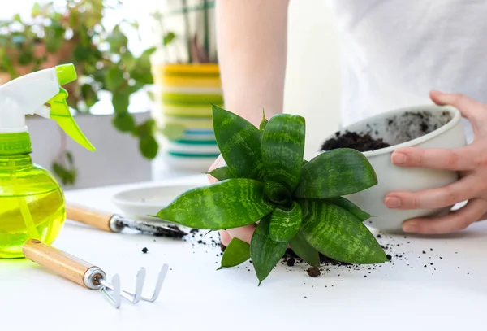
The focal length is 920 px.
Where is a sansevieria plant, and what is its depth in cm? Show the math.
Position in the image: (280, 197)
Endpoints: (210, 172), (381, 247)
Size in pixels = sqrt((381 - 210)**2 + (247 - 172)**2) = 187 px
Physical size ~ 15.4 cm
Distance from the camera = focal length * physical size / size in pixels = 920 * 15.4 / 187 = 75.8 cm
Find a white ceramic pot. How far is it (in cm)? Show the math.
Position in the image: (407, 176)
Endpoints: (372, 227), (434, 105)
Size in pixels = sqrt((434 - 372)**2 + (227 - 105)**2) = 137 px
Physical size ~ 13.2 cm
Distance from the camera = focal length * physical size / size in pixels = 920 * 13.2 / 137 = 88.6 cm
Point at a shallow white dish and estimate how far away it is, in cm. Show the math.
Position in the image: (148, 199)
Endpoints: (117, 206), (198, 185)
Size in pixels = sqrt((198 - 117)**2 + (206 - 185)**2) = 84 px
Physical size ~ 9.2 cm
Distance from the camera = focal length * physical size / size in pixels = 920 * 9.2 / 84 = 100.8 cm
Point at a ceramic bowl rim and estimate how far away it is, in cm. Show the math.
Position in the image: (416, 140)
Endpoints: (330, 137), (460, 114)
Size in pixels = sqrt((460 - 330)**2 + (137 - 114)**2) = 132 px
Physical size ~ 12.7 cm
Distance from the camera = focal length * physical size / size in pixels = 920 * 12.7 / 132 = 88.5 cm
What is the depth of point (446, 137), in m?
0.884
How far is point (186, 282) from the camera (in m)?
0.775
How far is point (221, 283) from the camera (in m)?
0.775
